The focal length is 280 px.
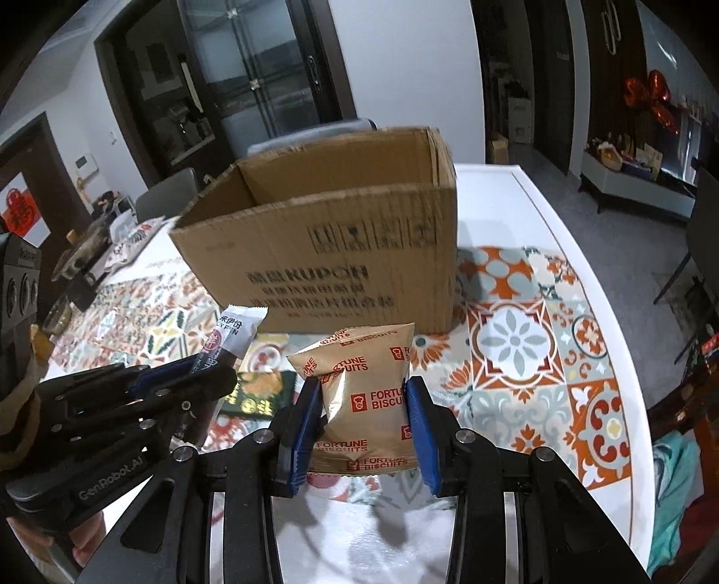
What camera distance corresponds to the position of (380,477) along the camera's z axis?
0.18m

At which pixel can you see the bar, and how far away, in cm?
(225,346), 14.4 cm

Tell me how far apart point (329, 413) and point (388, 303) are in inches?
4.94

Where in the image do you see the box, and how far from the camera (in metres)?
(324, 252), 0.187 metres

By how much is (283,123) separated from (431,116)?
775 millimetres

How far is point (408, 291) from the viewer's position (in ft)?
0.68

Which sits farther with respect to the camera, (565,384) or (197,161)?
(197,161)

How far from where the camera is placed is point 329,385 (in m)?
0.12

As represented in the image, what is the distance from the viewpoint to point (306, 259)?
0.638ft

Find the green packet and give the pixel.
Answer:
[261,391]

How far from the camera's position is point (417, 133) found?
9.09 inches

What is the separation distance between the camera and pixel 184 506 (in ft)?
0.15

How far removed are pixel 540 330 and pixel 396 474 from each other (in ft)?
0.61

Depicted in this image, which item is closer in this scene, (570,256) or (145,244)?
(570,256)

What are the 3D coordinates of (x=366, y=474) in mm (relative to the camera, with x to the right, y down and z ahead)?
(1, 74, 108)

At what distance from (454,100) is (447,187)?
4.005 feet

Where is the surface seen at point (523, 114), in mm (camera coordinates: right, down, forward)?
(1833, -2240, 2192)

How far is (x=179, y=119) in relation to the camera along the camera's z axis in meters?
1.92

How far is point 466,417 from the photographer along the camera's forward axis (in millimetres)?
198

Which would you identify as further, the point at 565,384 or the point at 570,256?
the point at 570,256
